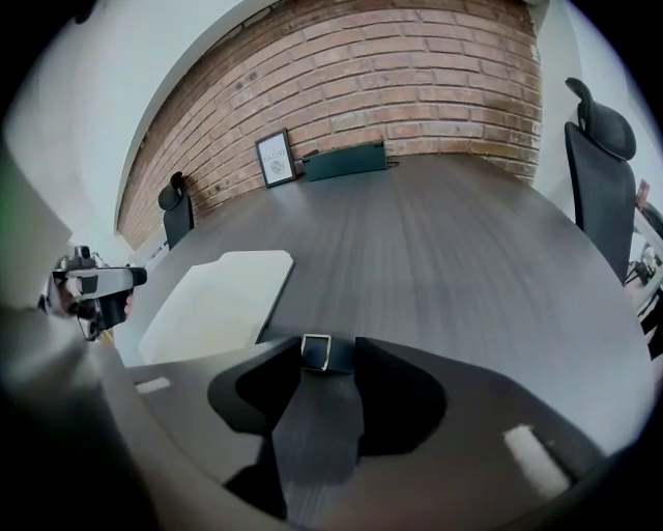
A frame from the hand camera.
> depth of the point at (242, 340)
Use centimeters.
approx. 12.9 centimeters
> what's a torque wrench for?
It tightens bolts or nuts to a set torque so they're neither too loose nor too tight.
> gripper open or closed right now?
The gripper is open, with a gap between its two black fingers.
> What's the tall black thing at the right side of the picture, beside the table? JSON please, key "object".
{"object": "office chair with a headrest"}
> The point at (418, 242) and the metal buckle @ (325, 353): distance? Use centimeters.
approx. 15.0 centimeters
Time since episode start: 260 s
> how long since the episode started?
It has been 260 s since the episode started.
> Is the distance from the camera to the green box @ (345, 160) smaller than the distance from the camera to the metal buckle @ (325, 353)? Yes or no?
no
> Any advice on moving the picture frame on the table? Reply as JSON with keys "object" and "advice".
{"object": "picture frame", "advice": "Grip it gently by the edges, keep off the front panel, and set it down upright so it doesn't tip."}
